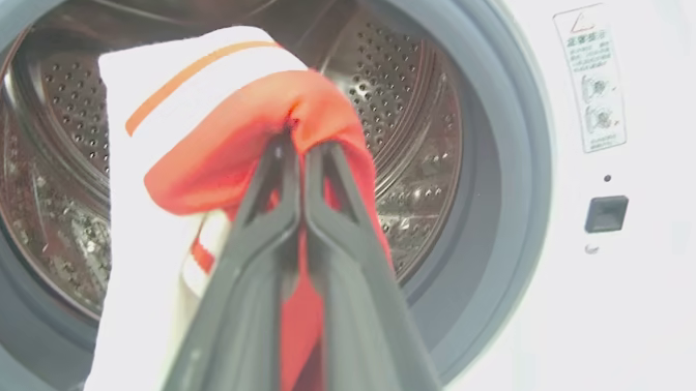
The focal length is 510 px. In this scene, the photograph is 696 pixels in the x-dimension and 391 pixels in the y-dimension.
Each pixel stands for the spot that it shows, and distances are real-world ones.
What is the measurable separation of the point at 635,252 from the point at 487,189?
3.86 inches

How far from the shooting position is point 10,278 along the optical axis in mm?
321

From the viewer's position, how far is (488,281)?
0.31 m

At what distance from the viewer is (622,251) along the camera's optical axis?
315 millimetres

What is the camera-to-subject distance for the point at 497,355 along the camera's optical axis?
0.34 meters

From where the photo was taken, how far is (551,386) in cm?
35.6

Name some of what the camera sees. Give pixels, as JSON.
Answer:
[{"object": "steel drum", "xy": [409, 141]}]

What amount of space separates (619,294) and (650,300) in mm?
16

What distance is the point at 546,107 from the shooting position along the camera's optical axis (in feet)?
0.86

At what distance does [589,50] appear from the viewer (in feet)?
0.81

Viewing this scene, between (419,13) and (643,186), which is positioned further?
(643,186)

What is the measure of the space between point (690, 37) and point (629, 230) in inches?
4.60

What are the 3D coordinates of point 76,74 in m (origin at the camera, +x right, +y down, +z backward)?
(-0.334, -0.146, -0.589)

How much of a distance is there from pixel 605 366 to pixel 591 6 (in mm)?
223

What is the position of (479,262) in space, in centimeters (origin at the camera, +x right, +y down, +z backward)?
(7.7, 3.8, -31.5)

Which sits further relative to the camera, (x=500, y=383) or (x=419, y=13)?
(x=500, y=383)

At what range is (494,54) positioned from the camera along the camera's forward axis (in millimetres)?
240
